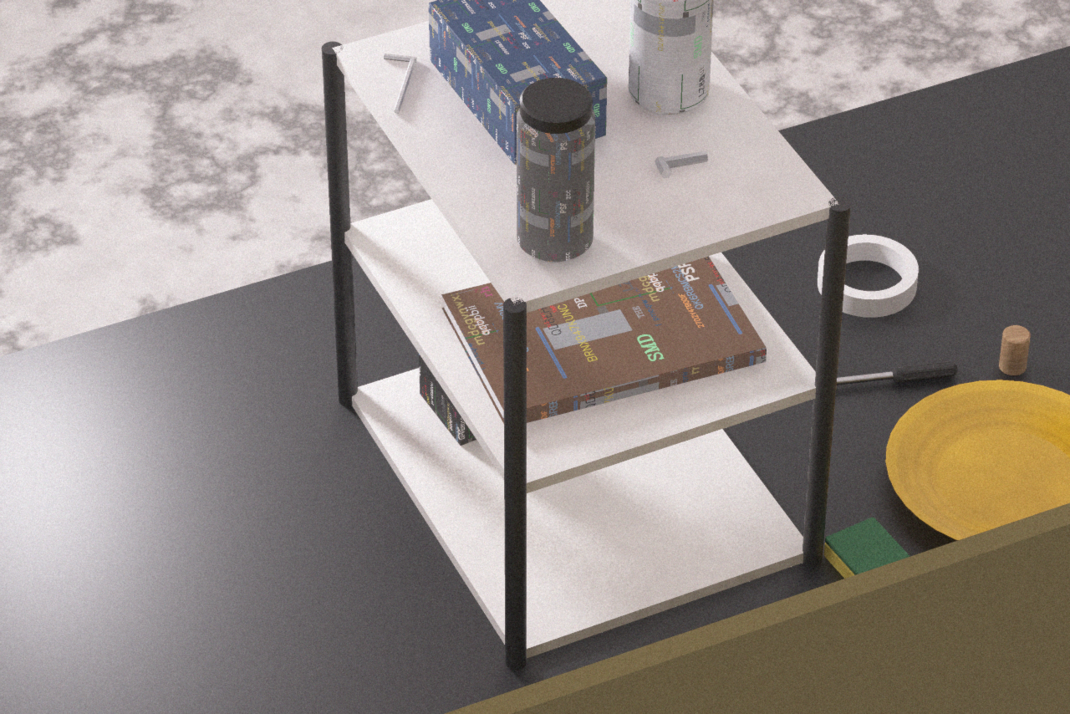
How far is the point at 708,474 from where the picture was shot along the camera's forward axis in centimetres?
335.9

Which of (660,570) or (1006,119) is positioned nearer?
(660,570)

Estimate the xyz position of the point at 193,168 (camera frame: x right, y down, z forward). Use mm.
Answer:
(-499, -276, 5155)

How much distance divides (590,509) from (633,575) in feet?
0.311

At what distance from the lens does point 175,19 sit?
542.3 cm

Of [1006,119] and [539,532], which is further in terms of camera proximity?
[1006,119]

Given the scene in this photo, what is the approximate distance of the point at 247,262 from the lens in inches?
196.76

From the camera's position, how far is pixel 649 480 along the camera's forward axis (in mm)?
3353

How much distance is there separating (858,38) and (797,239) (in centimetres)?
180.6

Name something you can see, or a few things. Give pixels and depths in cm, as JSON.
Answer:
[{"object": "book", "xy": [611, 339], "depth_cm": 316.3}, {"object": "hex key", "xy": [679, 161], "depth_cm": 303.5}]

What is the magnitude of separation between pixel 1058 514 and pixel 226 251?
246.7cm

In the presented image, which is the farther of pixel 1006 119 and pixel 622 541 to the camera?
pixel 1006 119

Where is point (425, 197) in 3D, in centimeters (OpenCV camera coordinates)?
(-15.9, -23.1, 510.6)

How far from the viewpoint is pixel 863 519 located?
3.332 metres

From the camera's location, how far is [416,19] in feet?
17.796

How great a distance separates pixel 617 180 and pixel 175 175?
2.200 metres

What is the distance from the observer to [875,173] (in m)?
3.716

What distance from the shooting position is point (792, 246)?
3.628m
